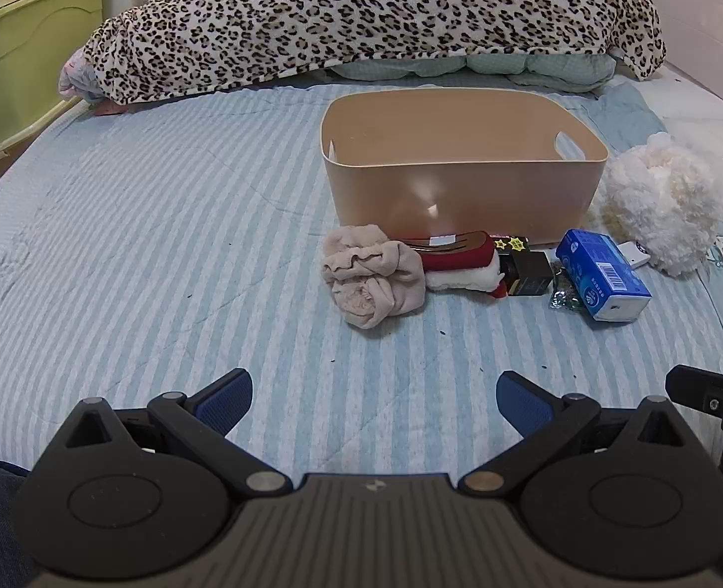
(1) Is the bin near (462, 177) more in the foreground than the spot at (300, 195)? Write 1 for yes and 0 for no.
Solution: 1
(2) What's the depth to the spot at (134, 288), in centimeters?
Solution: About 36.5 cm.
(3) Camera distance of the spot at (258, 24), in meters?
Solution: About 0.625 m.
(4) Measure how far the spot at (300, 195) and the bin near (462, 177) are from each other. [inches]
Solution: About 9.1 in.
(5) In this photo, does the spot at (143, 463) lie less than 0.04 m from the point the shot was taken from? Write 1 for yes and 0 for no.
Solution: 0
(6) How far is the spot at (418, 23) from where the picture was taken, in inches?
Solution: About 23.0 in.
